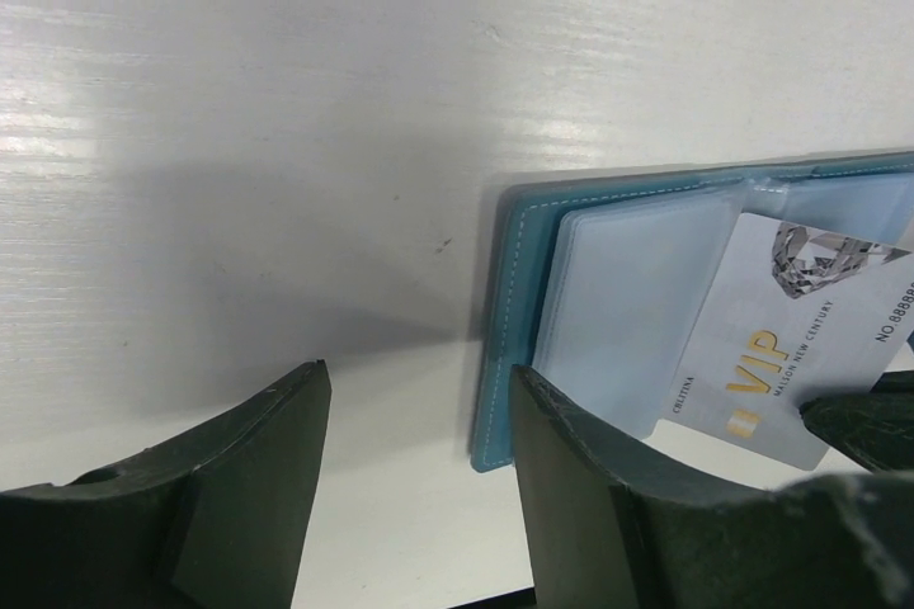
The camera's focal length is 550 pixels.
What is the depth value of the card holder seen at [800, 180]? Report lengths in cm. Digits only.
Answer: 16.2
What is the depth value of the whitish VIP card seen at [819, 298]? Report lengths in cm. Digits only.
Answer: 16.2
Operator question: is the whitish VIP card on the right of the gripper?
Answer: Yes
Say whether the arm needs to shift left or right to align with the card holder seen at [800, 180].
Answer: right
